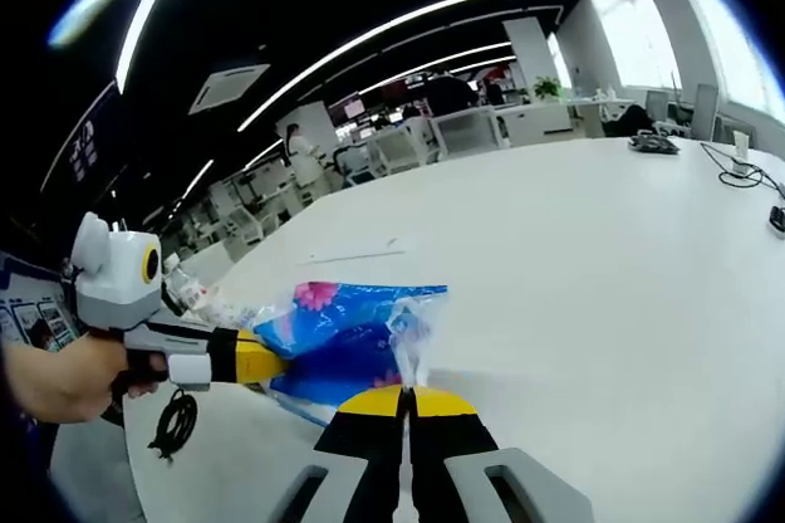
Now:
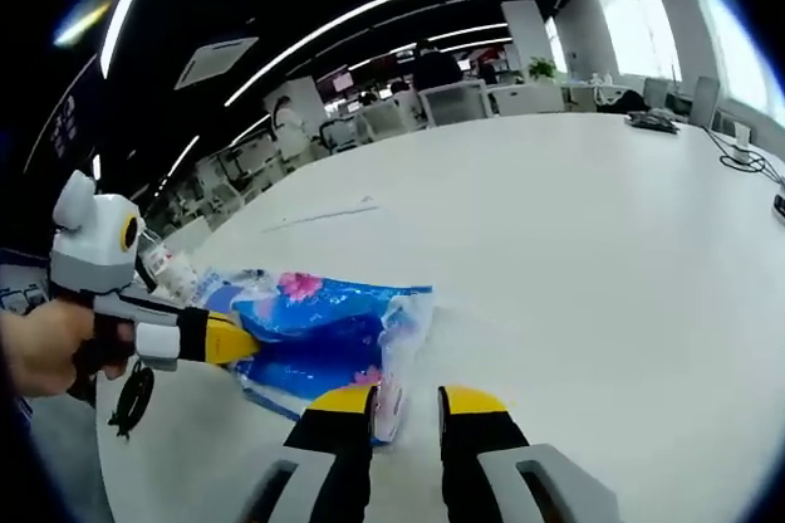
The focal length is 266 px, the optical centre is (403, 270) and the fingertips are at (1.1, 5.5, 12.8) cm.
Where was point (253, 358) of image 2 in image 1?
[283, 376]
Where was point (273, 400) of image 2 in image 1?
[308, 413]
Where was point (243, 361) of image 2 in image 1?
[274, 380]
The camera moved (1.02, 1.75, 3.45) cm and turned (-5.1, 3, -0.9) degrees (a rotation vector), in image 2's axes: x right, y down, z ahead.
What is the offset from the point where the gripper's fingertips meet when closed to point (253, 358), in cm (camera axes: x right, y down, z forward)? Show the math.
In image 1: (283, 376)
Lens distortion: too large to triangulate
Depth by eye ≈ 16.9 cm
Right of the camera ≈ -11.3 cm
Down from the camera ≈ 6.6 cm
From the fingertips = (right, down, depth) - fingertips = (-11.3, 6.6, 16.9) - (1.1, 5.5, 12.8) = (-12.4, 1.1, 4.1) cm
Between the fingers? no
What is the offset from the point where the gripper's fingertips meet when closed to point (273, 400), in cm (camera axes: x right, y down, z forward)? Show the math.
In image 1: (308, 413)
Lens distortion: too large to triangulate
Depth by eye ≈ 14.8 cm
Right of the camera ≈ -8.8 cm
Down from the camera ≈ 8.7 cm
From the fingertips = (right, down, depth) - fingertips = (-8.8, 8.7, 14.8) - (1.1, 5.5, 12.8) = (-9.9, 3.2, 2.0) cm
Between the fingers? no
